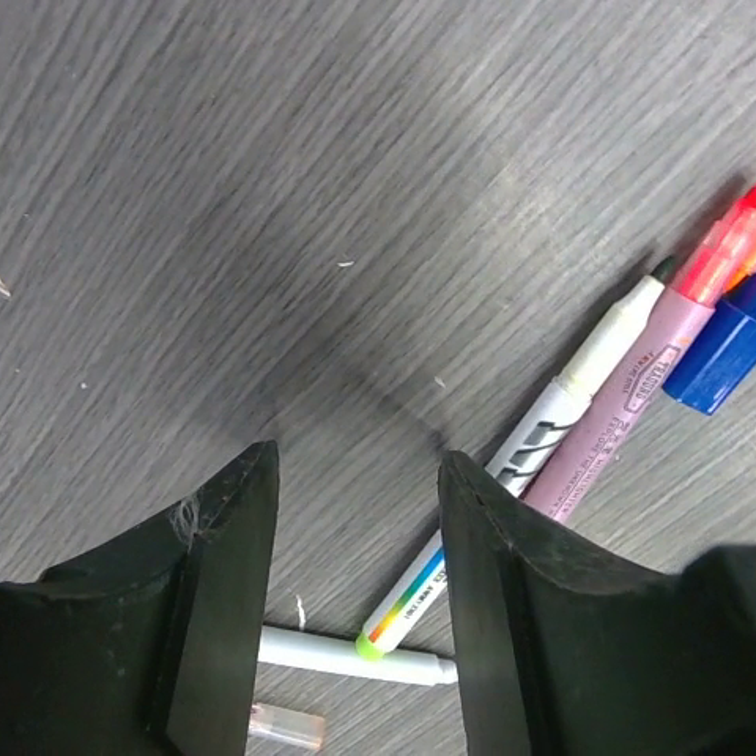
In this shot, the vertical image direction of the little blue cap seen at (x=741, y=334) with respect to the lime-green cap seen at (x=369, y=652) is up.
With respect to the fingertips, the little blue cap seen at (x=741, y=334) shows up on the right side of the frame.
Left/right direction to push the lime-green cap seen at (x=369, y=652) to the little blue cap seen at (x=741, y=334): right.
